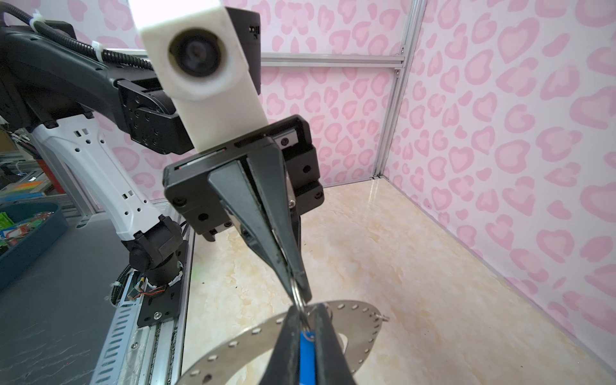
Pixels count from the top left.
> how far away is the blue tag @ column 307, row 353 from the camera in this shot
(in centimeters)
around 7.7 centimeters
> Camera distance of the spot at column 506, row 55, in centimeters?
around 49.0 centimeters
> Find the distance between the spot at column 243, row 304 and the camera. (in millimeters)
around 452 millimeters
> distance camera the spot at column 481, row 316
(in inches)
around 17.7 inches
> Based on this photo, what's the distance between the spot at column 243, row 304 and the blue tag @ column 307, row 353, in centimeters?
around 43.0 centimeters
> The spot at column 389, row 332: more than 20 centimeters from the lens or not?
yes
